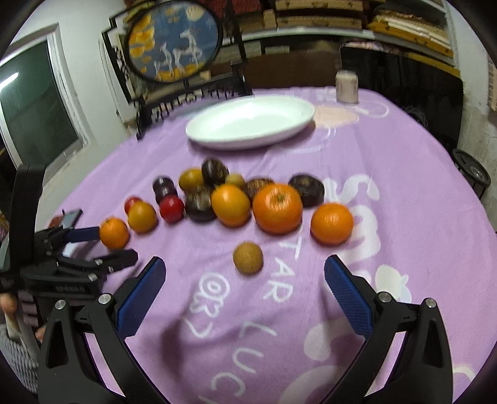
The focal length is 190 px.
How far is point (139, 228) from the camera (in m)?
0.200
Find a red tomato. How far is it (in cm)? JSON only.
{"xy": [171, 205], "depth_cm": 20.0}
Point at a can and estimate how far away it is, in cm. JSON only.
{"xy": [347, 80], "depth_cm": 36.3}
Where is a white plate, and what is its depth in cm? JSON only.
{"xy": [245, 122], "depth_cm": 38.3}
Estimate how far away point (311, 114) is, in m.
0.287
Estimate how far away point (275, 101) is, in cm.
40.8
